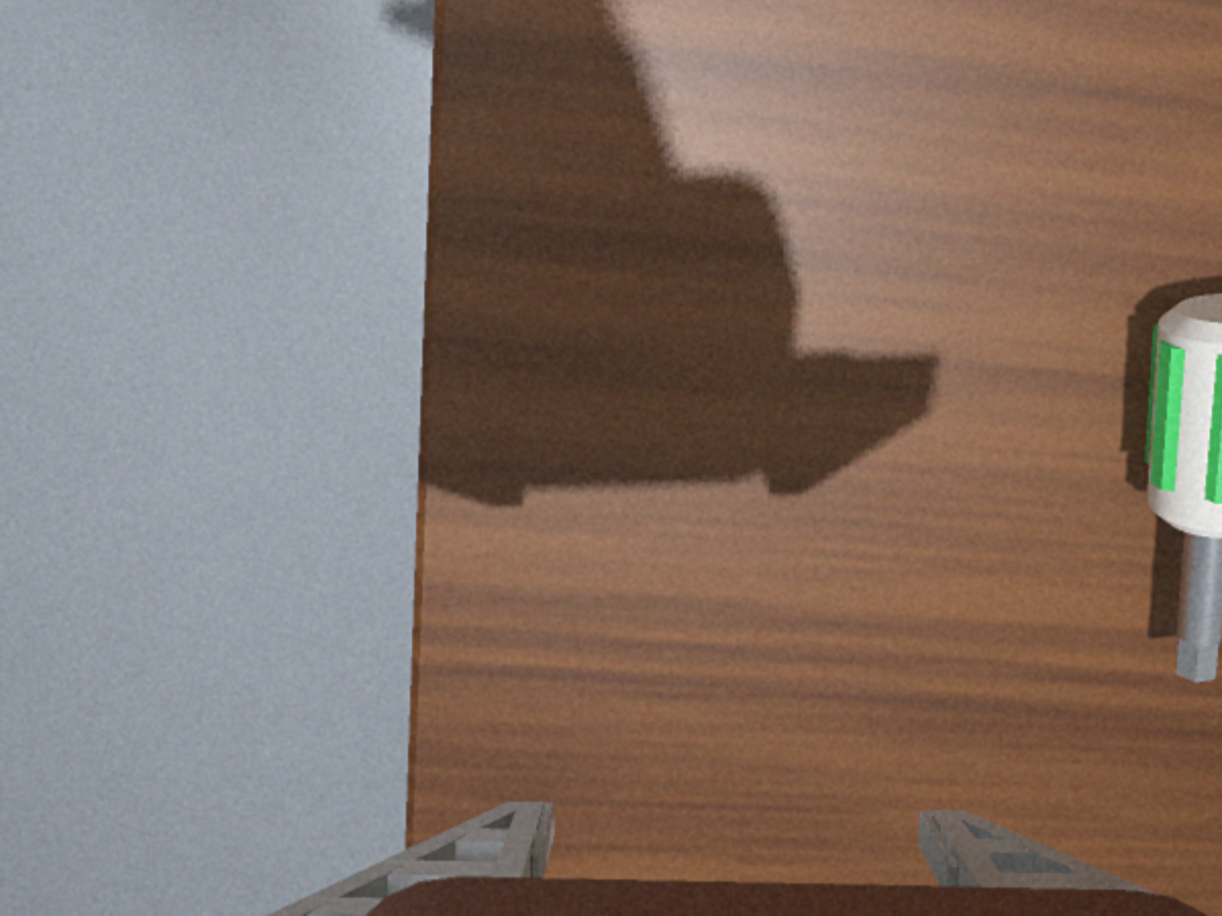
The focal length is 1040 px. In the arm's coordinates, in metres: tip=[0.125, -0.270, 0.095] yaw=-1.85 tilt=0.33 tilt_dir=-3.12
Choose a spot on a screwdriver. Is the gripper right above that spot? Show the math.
Screwdriver: pixel (1218, 443)
Spot straight below the gripper: (671, 522)
Error right in the picture ≈ 0.102 m
Error up in the picture ≈ 0.026 m
Picture right, in the arm's axes = (cos(yaw), sin(yaw)) = (cos(-1.85), sin(-1.85)) = (-0.276, -0.961)
Picture up, in the arm's axes = (-sin(yaw), cos(yaw)) = (0.961, -0.276)
Move = error right * picture right + error up * picture up = 0.102 * (-0.276, -0.961) + 0.026 * (0.961, -0.276) = (-0.003, -0.105) m
Goal = tip + move = (0.125, -0.270) + (-0.003, -0.105) = (0.122, -0.375) m
Distance to move = sqrt((-0.003)^2 + (-0.105)^2) = 0.105 m
Lined up (within 0.02 m)? 0.105 >= 0.02, so no
